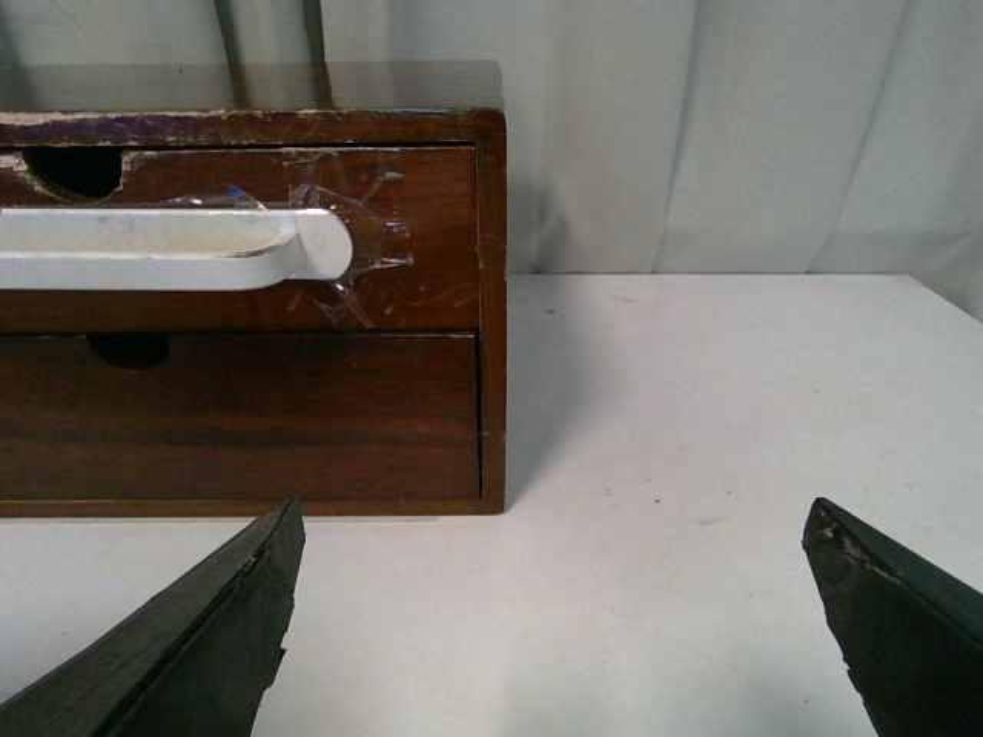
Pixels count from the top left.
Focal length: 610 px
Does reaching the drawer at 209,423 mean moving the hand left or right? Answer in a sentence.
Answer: For the drawer at 209,423, it's left.
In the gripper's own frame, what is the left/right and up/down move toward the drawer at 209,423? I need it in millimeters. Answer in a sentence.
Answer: It's 151mm left and 105mm down in the gripper's frame.
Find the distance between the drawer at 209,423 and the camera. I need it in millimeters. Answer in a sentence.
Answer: It's 307mm away.
